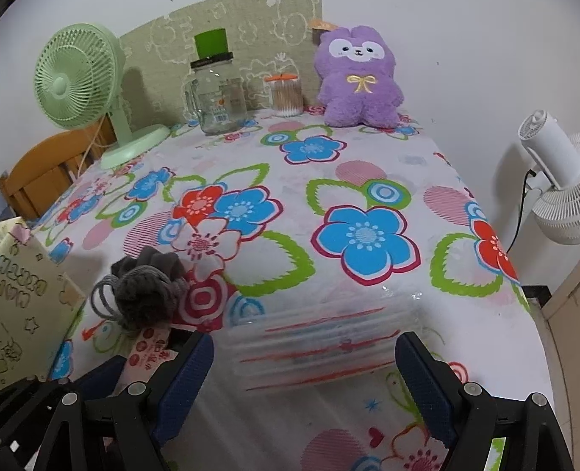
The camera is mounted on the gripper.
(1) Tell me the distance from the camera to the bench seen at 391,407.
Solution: 0.101 m
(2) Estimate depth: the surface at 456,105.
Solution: 0.430 m
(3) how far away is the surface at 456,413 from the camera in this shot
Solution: 0.053 m
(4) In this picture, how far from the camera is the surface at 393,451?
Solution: 0.083 m
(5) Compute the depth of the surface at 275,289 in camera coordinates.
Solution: 0.164 m
